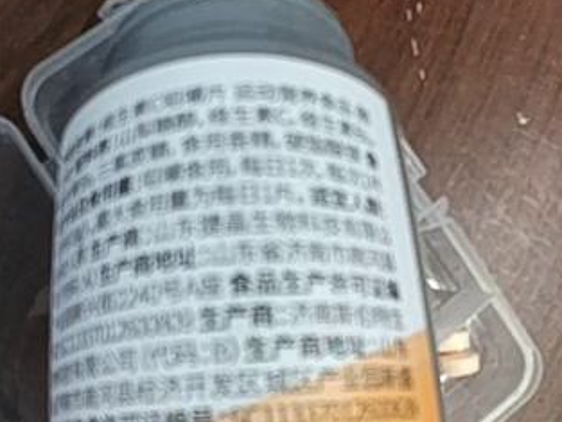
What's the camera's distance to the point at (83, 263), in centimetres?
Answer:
6
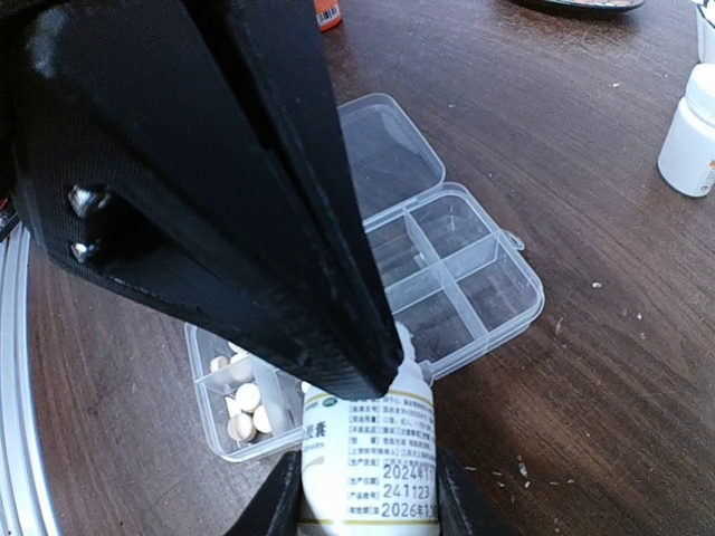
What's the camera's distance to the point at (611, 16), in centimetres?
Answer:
23
